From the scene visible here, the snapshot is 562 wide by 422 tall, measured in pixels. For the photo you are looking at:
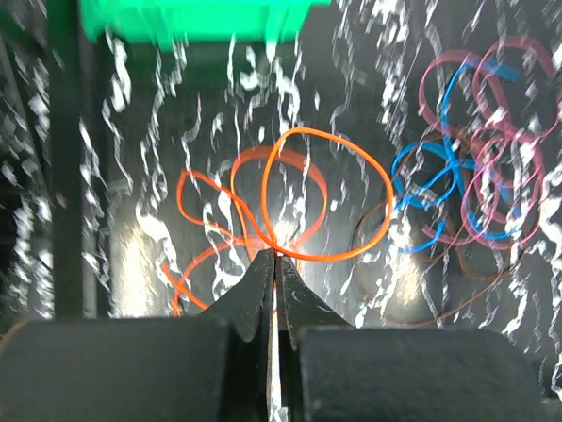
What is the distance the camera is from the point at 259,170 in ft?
1.062

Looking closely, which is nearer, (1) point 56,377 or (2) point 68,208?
(1) point 56,377

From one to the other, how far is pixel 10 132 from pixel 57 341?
0.326 meters

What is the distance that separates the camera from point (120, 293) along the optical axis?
30.3 centimetres

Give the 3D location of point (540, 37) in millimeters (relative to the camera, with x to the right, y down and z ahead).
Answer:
(265, -177, 372)

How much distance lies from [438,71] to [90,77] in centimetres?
31.4

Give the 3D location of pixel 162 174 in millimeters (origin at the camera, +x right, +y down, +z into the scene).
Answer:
(-100, -31, 310)

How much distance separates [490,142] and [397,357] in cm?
38.6

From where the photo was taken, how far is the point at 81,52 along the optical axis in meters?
0.302

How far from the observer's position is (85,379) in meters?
0.037

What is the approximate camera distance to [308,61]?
1.090 ft

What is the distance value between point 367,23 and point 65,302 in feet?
1.124

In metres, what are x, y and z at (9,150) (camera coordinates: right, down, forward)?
(-0.216, -0.048, 0.291)

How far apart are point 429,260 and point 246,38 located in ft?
0.864

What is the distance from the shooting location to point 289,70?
12.96 inches

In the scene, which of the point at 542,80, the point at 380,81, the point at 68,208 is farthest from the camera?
the point at 542,80

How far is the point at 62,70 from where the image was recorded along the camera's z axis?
25.1 centimetres

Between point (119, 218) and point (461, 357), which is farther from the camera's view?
point (119, 218)

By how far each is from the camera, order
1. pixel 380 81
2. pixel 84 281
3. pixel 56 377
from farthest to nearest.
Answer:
pixel 380 81 → pixel 84 281 → pixel 56 377

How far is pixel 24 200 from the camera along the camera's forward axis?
0.293 metres

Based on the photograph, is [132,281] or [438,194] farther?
[438,194]

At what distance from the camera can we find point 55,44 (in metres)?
0.242

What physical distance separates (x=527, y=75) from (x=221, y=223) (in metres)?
0.339
